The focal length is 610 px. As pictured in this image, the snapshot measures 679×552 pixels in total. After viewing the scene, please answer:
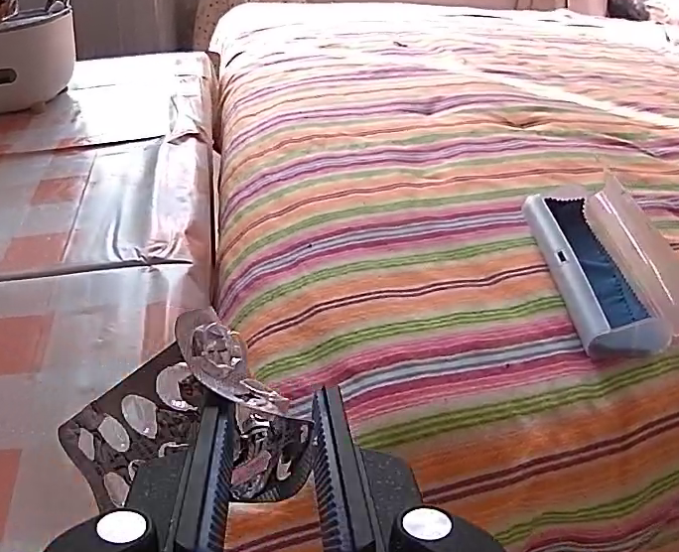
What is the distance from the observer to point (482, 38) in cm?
101.8

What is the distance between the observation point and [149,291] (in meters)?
0.365

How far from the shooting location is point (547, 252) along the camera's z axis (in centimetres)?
37.2

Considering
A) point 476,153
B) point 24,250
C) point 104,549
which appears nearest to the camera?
point 104,549

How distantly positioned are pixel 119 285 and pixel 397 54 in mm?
652

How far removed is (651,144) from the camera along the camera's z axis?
1.966 feet

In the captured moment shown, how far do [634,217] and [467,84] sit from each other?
0.424m

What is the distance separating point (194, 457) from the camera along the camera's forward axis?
0.309 feet

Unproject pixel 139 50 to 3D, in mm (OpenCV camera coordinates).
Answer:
(-675, -780, 1922)

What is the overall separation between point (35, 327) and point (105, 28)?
1.855 metres

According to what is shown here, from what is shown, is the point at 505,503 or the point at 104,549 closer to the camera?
the point at 104,549

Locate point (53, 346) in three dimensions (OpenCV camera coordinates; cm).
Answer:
(-16.0, 4.1, 31.5)

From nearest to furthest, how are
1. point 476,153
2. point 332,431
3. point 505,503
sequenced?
point 332,431 → point 505,503 → point 476,153

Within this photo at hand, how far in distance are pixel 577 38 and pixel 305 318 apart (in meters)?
1.042

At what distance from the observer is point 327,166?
52.2 cm

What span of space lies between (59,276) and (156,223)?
0.287ft

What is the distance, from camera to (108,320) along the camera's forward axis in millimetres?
340

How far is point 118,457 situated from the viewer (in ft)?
0.474

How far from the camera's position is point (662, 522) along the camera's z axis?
285mm

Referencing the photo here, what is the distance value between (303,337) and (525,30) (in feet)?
3.408

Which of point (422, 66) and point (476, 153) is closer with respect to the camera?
point (476, 153)

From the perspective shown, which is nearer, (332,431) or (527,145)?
(332,431)

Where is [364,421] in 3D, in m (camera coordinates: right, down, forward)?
(0.012, 0.067, 0.278)
